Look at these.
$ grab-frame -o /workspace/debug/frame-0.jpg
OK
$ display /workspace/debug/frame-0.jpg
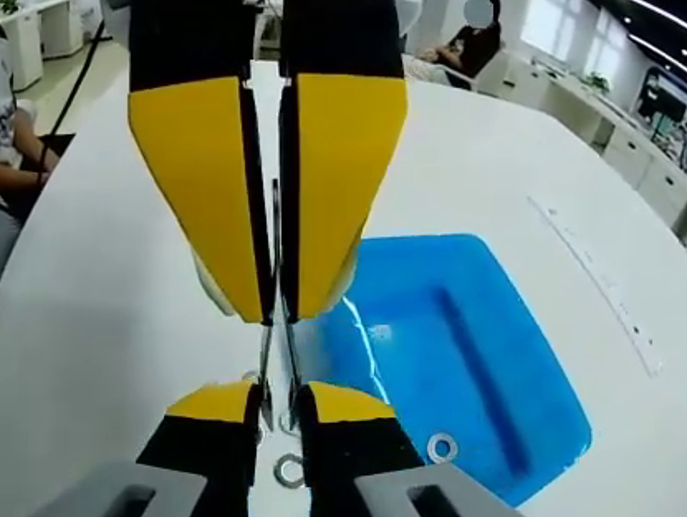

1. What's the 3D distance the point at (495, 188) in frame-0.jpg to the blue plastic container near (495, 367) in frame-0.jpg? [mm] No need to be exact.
279mm
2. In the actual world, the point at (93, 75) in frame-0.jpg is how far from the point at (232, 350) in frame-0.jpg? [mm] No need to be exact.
3296mm
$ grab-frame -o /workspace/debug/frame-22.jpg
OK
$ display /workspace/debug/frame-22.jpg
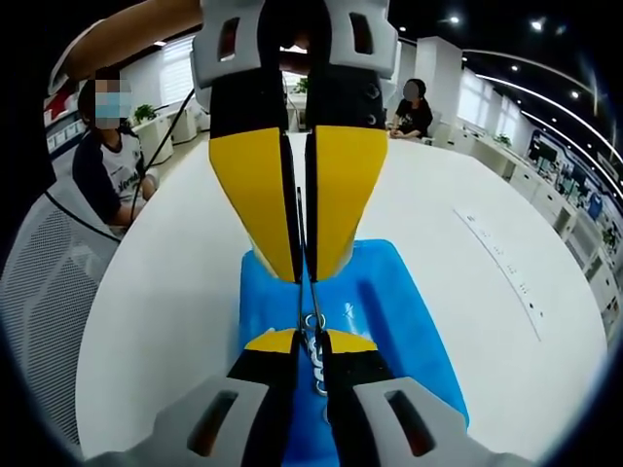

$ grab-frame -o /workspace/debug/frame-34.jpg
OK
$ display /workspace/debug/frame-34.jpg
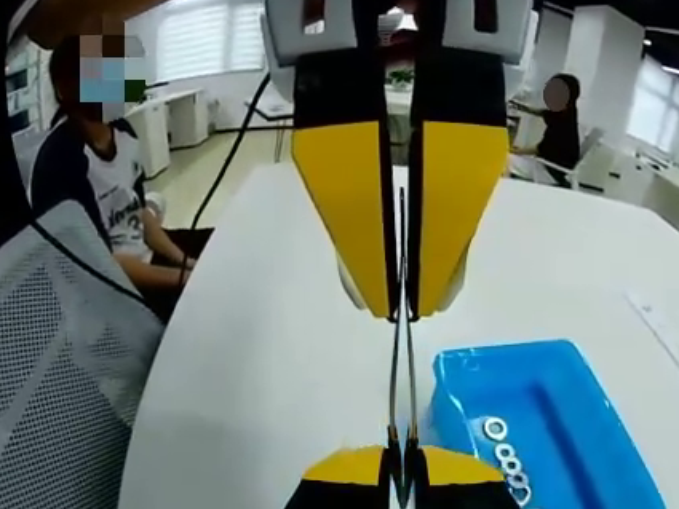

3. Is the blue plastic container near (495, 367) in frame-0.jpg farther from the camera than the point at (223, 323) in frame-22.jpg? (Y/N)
Y
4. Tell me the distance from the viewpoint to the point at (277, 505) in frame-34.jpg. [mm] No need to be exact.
164mm
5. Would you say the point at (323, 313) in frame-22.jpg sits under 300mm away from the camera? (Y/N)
Y
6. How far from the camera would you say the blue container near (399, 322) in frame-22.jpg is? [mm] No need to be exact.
139mm
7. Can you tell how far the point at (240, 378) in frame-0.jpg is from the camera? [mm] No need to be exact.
182mm
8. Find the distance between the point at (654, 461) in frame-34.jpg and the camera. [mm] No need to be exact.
147mm
